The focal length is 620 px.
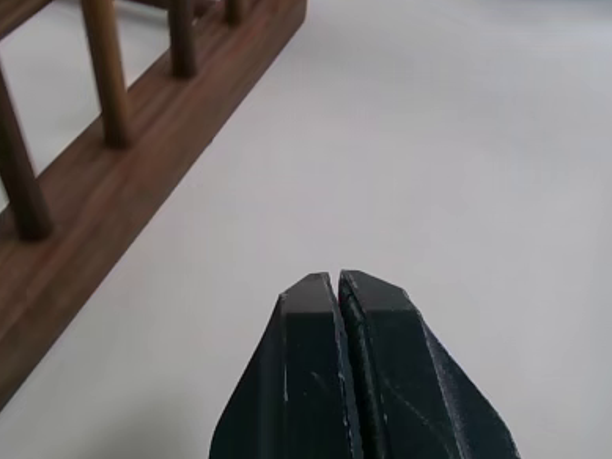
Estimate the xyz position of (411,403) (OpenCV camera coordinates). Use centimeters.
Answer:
(1.1, 1.8, 6.6)

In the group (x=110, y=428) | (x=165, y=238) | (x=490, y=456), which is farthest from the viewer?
(x=165, y=238)

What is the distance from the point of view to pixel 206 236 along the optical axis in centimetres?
18.0

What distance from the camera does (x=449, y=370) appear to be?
0.238 feet

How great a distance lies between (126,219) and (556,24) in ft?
0.69

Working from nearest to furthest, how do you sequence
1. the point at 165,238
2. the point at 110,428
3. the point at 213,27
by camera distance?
1. the point at 110,428
2. the point at 165,238
3. the point at 213,27

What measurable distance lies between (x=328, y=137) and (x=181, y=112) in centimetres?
5.2

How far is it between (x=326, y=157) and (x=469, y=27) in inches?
4.29

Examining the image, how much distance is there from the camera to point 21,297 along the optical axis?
13.7cm

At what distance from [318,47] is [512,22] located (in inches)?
3.51

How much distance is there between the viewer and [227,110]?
0.21 meters

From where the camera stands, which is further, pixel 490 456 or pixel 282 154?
pixel 282 154

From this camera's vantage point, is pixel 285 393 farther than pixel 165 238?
No

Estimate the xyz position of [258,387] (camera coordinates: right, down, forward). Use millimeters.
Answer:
(-5, 18, 68)

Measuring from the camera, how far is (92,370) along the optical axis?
148mm

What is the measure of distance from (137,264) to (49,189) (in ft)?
0.10

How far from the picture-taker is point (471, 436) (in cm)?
6.5

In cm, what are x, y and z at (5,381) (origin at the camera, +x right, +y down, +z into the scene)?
(-6.8, 3.4, 13.6)

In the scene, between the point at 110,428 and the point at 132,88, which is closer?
the point at 110,428

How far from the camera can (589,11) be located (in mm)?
288

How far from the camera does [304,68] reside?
242mm

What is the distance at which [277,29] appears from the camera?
237mm

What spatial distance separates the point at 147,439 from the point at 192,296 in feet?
0.14
